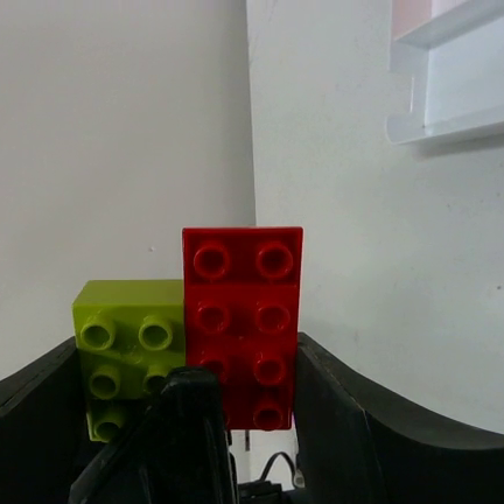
Question: With x increasing rightward, is the step dx from the white tray @ (490, 64) to the image centre positive?
Answer: No

Question: Turning the image 90 degrees clockwise, in which half would the lime green brick @ (127, 320) land, top or bottom?
Answer: Top

